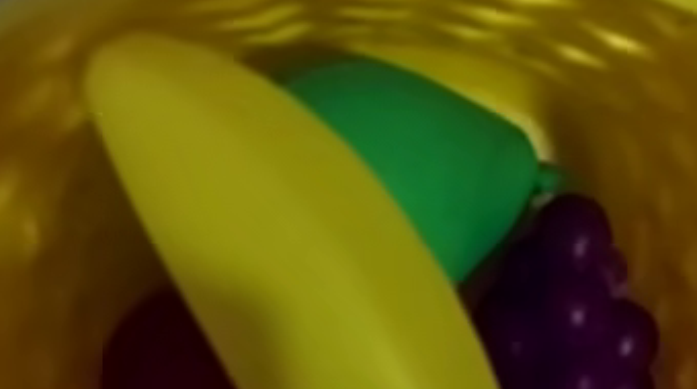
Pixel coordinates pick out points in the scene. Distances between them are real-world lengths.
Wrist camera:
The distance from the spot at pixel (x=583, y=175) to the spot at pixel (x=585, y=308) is 3.2cm.
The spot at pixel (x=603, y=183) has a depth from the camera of 17.7cm.
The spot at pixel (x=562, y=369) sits 16.6cm from the camera.
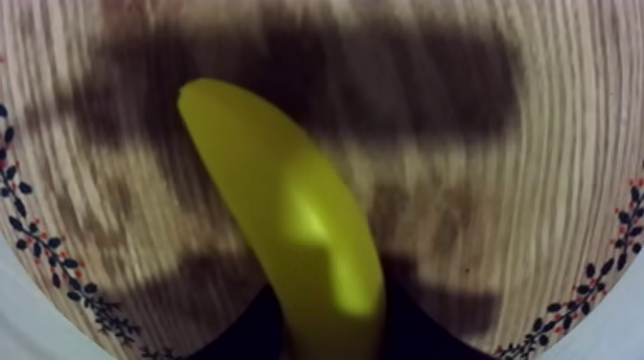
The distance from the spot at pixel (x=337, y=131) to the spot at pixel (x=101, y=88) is 8.8cm.
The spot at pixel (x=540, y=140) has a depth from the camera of 11.9cm.
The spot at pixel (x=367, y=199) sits 13.0cm from the camera.
